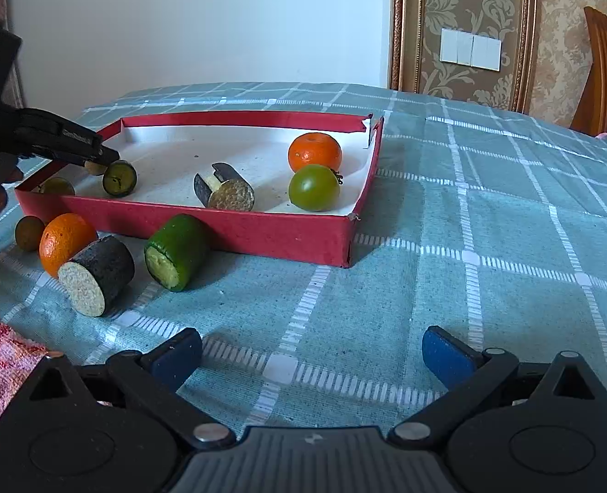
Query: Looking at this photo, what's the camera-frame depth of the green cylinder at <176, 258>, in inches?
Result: 6.7 in from the camera.
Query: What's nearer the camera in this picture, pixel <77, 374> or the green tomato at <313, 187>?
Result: The nearer one is pixel <77, 374>.
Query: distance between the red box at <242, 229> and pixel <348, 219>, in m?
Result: Just about 0.059 m.
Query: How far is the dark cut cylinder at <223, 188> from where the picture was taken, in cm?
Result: Looks like 21.3 cm.
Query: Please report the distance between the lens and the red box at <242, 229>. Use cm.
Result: Estimated at 19.0 cm.
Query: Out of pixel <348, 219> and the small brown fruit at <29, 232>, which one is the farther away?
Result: Looks like the small brown fruit at <29, 232>.
